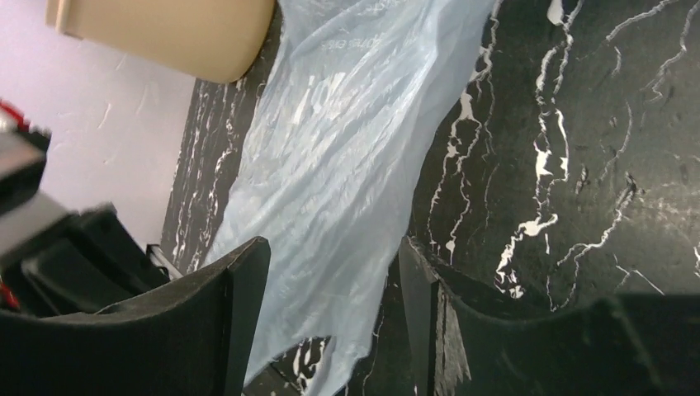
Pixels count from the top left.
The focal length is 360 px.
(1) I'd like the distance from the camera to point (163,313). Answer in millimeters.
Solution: roughly 70 millimeters
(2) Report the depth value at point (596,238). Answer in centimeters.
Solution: roughly 18.5 centimeters
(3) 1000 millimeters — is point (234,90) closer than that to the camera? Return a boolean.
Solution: true
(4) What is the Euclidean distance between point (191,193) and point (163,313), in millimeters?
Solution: roughly 664 millimeters
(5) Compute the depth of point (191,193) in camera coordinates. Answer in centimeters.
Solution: roughly 67.7 centimeters
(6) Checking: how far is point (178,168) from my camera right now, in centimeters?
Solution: roughly 77.1 centimeters
